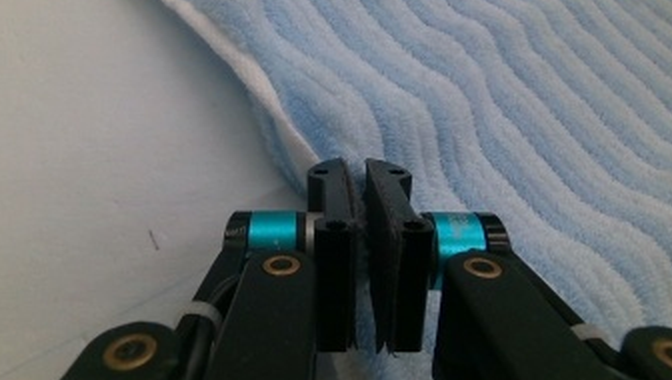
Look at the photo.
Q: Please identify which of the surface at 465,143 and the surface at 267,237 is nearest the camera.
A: the surface at 267,237
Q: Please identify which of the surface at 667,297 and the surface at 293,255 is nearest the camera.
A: the surface at 293,255
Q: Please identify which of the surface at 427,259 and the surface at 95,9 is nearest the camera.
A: the surface at 427,259
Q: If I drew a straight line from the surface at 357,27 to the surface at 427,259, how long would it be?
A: roughly 10.3 cm
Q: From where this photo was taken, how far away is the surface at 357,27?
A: roughly 15.3 cm
